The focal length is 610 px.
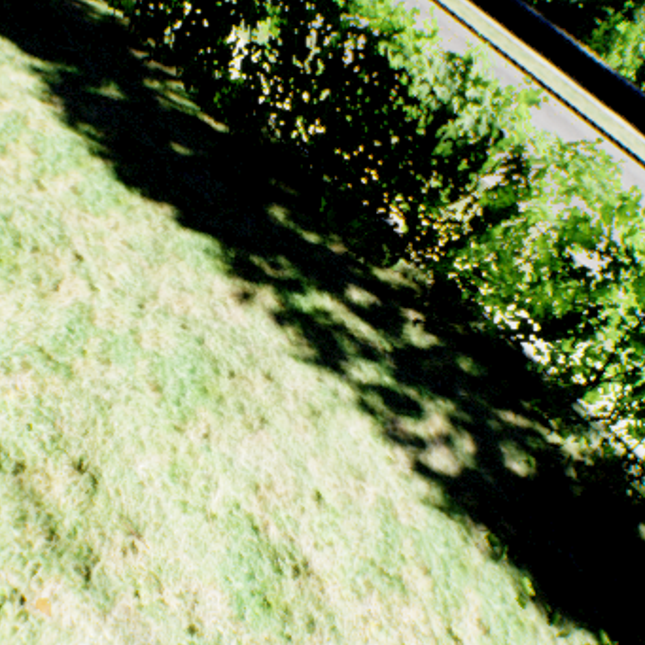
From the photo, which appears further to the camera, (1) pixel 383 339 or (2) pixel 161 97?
(2) pixel 161 97

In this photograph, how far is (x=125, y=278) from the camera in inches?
158

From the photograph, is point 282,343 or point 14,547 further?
point 282,343

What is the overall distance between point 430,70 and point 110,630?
13.8 ft

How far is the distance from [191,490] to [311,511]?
0.76 meters

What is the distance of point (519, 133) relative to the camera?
5636 millimetres

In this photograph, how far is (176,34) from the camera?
590cm

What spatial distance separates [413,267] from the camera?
6.15 metres

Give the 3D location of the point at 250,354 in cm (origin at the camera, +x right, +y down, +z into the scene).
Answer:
(-53, 23, 420)

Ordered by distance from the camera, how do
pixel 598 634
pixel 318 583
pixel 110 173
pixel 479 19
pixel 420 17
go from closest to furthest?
1. pixel 318 583
2. pixel 598 634
3. pixel 110 173
4. pixel 420 17
5. pixel 479 19

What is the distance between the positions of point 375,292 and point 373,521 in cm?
237

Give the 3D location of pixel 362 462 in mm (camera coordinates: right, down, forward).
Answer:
(234, 943, 4099)

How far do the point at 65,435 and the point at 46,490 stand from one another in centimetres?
33

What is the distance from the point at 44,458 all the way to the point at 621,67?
67.5ft

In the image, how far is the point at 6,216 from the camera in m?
3.79

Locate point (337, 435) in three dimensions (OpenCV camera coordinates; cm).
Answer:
(7, 78, 414)

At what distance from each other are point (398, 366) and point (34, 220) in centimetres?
299

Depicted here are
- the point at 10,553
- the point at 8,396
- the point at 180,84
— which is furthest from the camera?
the point at 180,84

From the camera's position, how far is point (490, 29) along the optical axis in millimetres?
17938

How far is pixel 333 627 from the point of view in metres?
3.17

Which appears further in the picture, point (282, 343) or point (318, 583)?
point (282, 343)

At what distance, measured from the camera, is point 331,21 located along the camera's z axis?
489 centimetres

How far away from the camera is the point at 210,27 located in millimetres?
5570
